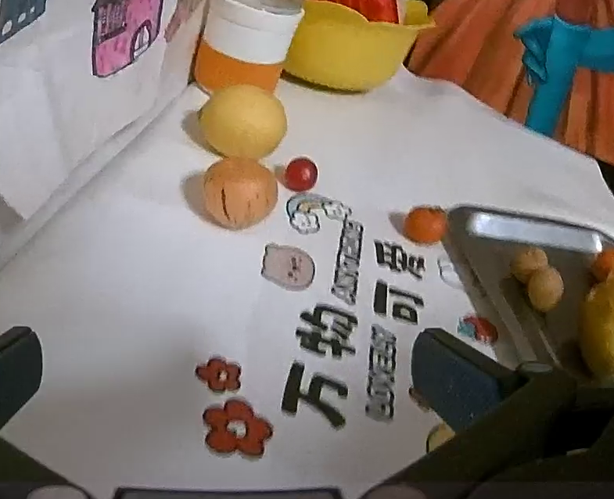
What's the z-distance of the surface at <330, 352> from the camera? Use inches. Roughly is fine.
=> That's 12in.
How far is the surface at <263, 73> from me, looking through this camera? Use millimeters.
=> 495mm.
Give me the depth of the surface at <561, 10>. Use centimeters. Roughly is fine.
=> It's roughly 88cm from the lens.
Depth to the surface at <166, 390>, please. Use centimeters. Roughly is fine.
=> 25cm from the camera.
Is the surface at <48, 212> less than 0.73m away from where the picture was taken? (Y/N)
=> Y
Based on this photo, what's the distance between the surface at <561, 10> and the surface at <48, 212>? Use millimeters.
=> My estimate is 916mm.
